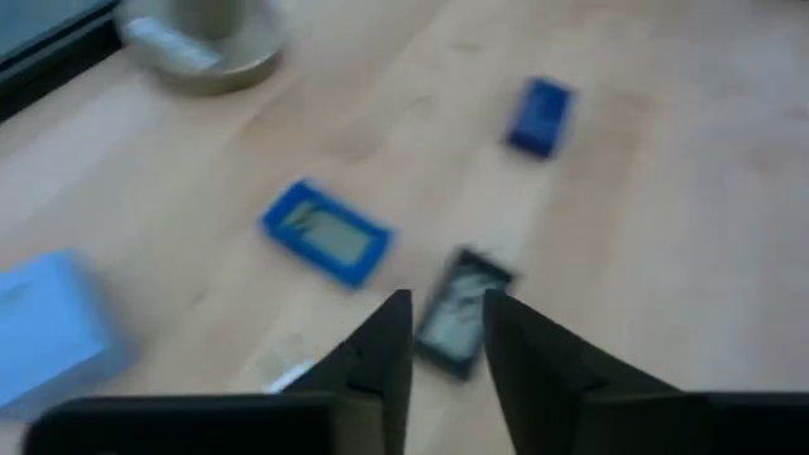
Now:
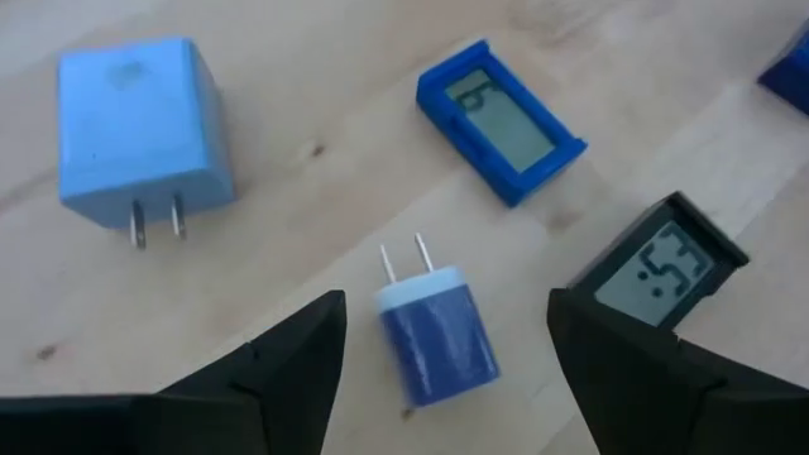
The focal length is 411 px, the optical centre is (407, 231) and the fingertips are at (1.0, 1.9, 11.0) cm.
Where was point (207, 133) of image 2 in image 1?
[100, 320]
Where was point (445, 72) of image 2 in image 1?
[278, 210]
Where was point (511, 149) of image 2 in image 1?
[340, 250]
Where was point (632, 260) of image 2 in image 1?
[442, 303]
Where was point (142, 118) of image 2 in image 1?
[37, 329]
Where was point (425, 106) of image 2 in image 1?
[271, 236]
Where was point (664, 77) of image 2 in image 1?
[439, 157]
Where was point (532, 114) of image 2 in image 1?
[350, 220]
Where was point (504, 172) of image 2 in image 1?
[341, 268]
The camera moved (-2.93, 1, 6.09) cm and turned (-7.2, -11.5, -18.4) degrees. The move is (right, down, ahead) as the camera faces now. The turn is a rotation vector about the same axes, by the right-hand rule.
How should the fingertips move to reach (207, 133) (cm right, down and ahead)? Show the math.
In image 1: (100, 320)
Lens distortion: small
With the camera's turn undone = (100, 320) rotated by (7.2, 11.5, 18.4) degrees = (210, 184)
Parallax in y = 184 − 133 = 51 px
Pixels from centre = 184 − 231 = -47 px
Depth = (focal length × move down − pixels from centre × move ahead) / parallax = (411 × 1 − (-47) × 6.09) / 51 = (411 − (-286.23)) / 51 = 697.23 / 51 = 13.7 cm
Right of the camera = (x − centre x) × depth / focal length = (207 − 407) × 13.7 / 411 = -6.7 cm
Down from the camera = (y − centre y) × depth / focal length = (133 − 231) × 13.7 / 411 = -3.3 cm
Offset = (right, down, depth) − fingertips = (-6.7, -3.3, 13.7) − (1.0, 1.9, 11.0) = (-7.7, -5.2, 2.7) cm
Between the fingers? no
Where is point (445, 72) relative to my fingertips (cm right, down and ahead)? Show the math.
In image 1: (278, 210)
Lens distortion: small
With the camera's turn undone = (278, 210) rotated by (7.2, 11.5, 18.4) degrees = (382, 134)
Parallax in x = 382 − 445 = -63 px
Pixels from centre = 382 − 407 = -25 px
Depth = (focal length × move right − pixels from centre × move ahead) / parallax = (411 × (-2.93) − (-25) × 6.09) / (-63) = (-1204.23 − (-152.25)) / (-63) = -1051.98 / (-63) = 16.7 cm
Right of the camera = (x − centre x) × depth / focal length = (445 − 407) × 16.7 / 411 = 1.5 cm
Down from the camera = (y − centre y) × depth / focal length = (72 − 231) × 16.7 / 411 = -6.5 cm
Offset = (right, down, depth) − fingertips = (1.5, -6.5, 16.7) − (1.0, 1.9, 11.0) = (0.5, -8.4, 5.7) cm
Between the fingers? no
